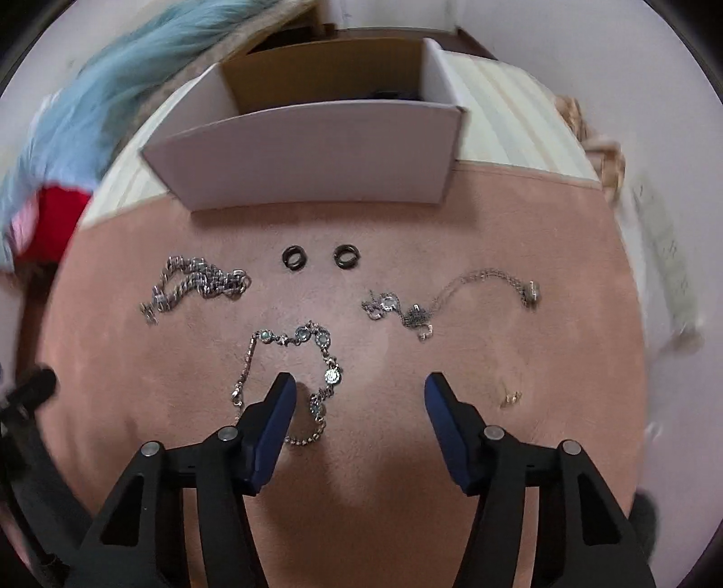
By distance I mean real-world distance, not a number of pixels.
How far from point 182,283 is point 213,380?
6.7 cm

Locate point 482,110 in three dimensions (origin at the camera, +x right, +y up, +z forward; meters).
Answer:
(0.115, 0.184, 0.194)

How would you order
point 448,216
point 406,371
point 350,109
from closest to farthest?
point 350,109, point 406,371, point 448,216

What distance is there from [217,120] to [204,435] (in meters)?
0.233

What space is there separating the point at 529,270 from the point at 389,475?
134 mm

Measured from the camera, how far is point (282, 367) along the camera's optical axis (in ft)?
0.433

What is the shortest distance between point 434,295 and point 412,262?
2.2 cm

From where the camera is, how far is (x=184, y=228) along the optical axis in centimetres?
16.8

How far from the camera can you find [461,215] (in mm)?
154

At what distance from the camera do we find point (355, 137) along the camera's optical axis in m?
0.115

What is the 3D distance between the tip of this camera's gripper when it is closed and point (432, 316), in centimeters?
4.8

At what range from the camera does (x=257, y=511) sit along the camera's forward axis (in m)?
0.107

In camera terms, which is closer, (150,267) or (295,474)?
(295,474)

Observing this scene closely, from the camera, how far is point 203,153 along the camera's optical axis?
11.8 cm

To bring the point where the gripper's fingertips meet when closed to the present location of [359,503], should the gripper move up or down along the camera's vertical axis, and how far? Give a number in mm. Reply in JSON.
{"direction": "down", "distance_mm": 56}

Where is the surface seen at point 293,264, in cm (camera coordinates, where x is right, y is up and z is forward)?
(-3.6, 2.3, 14.7)

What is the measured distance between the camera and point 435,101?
13.4 centimetres

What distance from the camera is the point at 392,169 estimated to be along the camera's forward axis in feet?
0.442

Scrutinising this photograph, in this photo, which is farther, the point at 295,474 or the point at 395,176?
the point at 395,176

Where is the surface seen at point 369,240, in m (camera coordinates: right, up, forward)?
(0.006, 0.037, 0.152)

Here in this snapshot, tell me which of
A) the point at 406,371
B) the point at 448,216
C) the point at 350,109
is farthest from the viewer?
the point at 448,216

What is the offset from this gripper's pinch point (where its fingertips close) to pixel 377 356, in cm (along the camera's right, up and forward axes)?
(0.8, 1.3, 0.2)

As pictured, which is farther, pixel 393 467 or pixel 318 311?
pixel 318 311

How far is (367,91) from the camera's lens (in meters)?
0.180

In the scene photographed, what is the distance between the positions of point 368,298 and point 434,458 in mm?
86

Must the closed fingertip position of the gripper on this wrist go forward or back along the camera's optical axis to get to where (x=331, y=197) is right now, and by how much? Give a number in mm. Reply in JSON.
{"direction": "forward", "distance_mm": 32}

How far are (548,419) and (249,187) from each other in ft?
0.708
